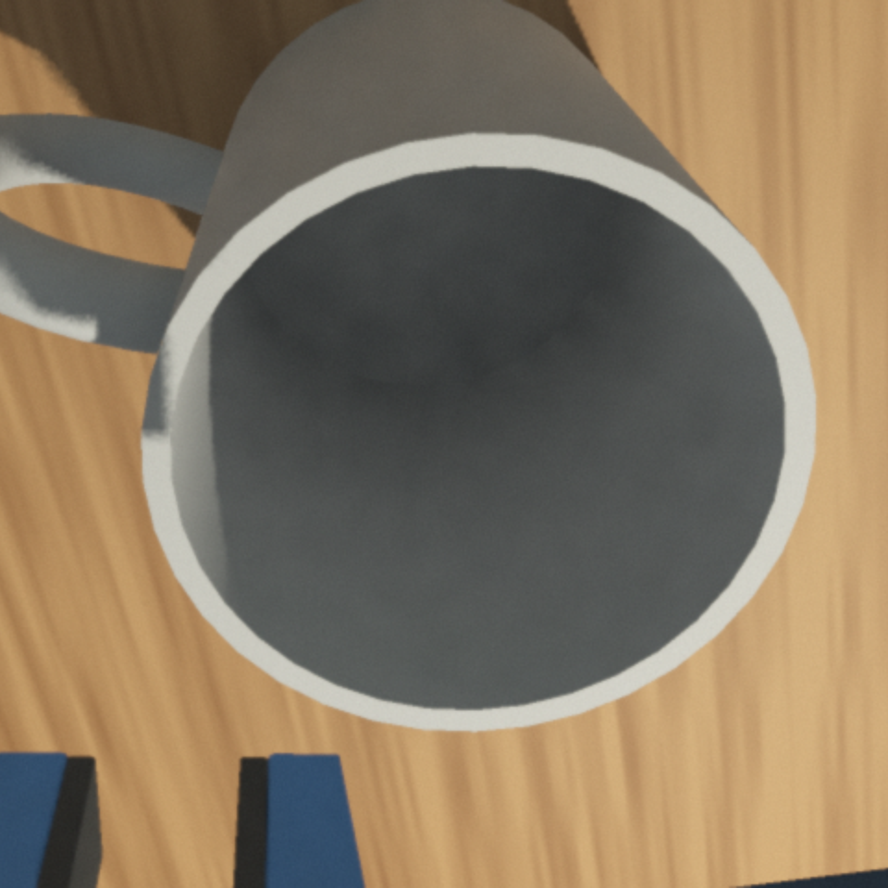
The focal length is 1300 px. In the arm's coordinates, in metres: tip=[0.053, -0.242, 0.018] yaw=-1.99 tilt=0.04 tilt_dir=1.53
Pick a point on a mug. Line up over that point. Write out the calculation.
Mug: pixel (422, 363)
Spot straight below the gripper: (208, 583)
Gap right in the image ≈ 0.029 m
Gap up in the image ≈ -0.011 m, after correcting for the viewing angle (in raw pixels, the point is above the landing spot)
Image right, in the arm's axes = (cos(yaw), sin(yaw)) = (cos(-1.99), sin(-1.99)) = (-0.407, -0.913)
Image up, in the arm's axes = (-sin(yaw), cos(yaw)) = (0.913, -0.407)
Move = gap right × image right + gap up × image up = 0.029 × (-0.407, -0.913) + (-0.011) × (0.913, -0.407) = (-0.022, -0.022) m
New position = tip + move = (0.053, -0.242) + (-0.022, -0.022) = (0.031, -0.264) m
Distance to move = √((-0.022)² + (-0.022)²) = 0.031 m
Lined up before the move (within 0.02 m)? 0.031 ≥ 0.02, so no
